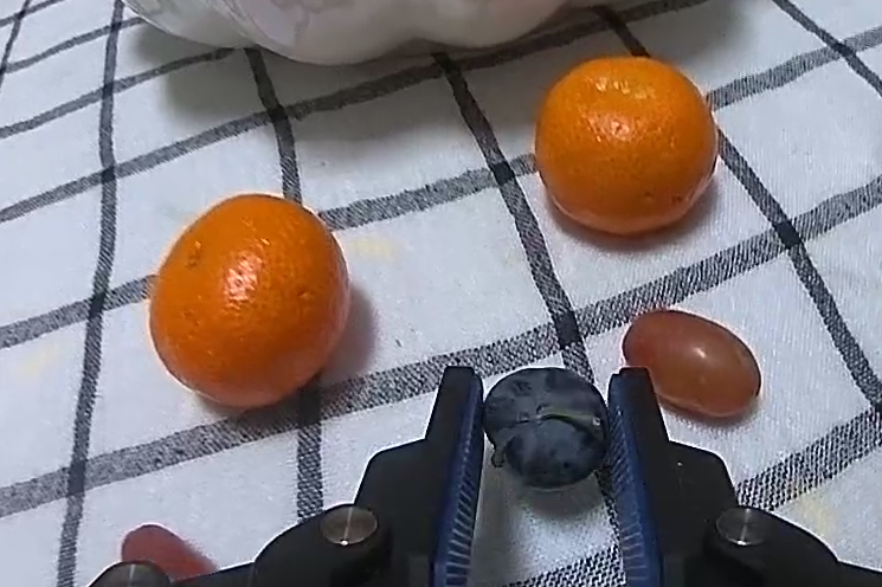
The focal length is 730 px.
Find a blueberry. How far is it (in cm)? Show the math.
Location: (542, 417)
Endpoints: (544, 368), (544, 488)
Apparent span = 488 - 368 = 120 px
True span: about 2.0 cm
Depth = focal length * true span / apparent span = 730 * 2.0 / 120 = 12.2 cm
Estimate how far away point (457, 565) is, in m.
0.082
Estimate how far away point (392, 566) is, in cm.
7.4
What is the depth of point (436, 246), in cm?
18.1
